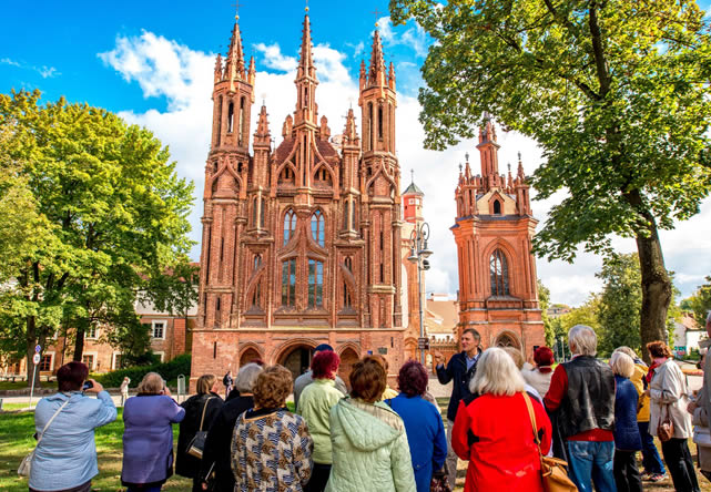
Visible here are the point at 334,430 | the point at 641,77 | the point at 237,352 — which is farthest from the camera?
the point at 237,352

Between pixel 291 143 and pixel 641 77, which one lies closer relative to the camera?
pixel 641 77

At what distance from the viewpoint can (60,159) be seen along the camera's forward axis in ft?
81.5

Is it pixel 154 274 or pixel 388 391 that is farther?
pixel 154 274

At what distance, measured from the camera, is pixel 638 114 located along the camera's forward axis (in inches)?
425

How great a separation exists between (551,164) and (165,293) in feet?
75.7

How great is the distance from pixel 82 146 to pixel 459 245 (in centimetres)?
2656

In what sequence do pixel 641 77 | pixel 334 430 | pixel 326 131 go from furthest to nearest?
pixel 326 131, pixel 641 77, pixel 334 430

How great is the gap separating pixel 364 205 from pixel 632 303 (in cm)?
2347

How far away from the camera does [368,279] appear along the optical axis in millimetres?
28469

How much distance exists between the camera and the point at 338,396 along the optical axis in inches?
183

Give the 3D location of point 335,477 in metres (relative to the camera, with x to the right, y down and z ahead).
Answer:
(-0.15, 1.72, 3.62)

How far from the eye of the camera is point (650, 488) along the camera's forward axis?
6641mm

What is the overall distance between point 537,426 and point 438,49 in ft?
40.1

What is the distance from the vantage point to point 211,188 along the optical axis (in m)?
29.2

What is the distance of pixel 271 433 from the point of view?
3.62 m

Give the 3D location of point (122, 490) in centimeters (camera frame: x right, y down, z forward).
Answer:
(-325, 342, 680)

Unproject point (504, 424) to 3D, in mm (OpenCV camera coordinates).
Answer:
(1124, 1355, 3684)

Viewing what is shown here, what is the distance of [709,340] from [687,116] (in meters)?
8.57

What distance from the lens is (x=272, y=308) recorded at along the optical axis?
91.5 feet

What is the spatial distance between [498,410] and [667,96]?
1013cm

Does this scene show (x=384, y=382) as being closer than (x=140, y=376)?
Yes

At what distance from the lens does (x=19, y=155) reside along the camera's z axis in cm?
2316
